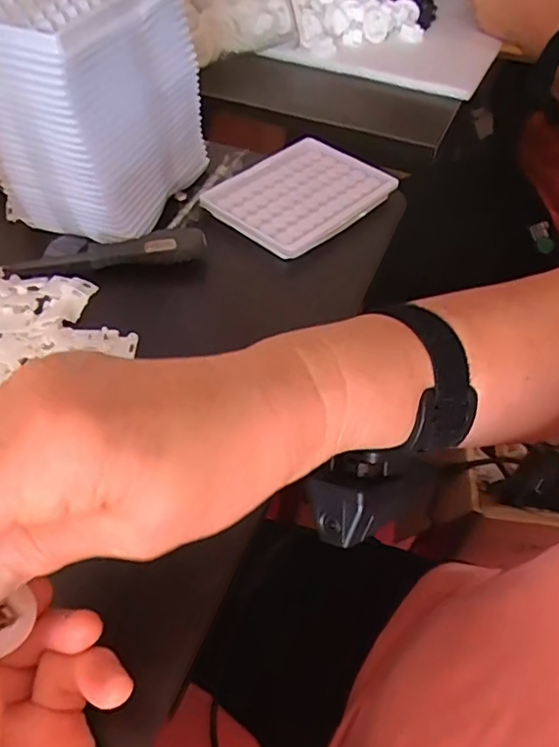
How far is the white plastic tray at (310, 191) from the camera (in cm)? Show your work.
Edges: (200, 205), (397, 181)
Actual size ≈ 15.4 cm
Apparent size = √((397 - 200)² + (205 - 181)²) = 198 px
Focal length ≈ 580 px
Distance from the camera = focal length · actual size / apparent size = 580 · 15.4 / 198 = 45.1 cm
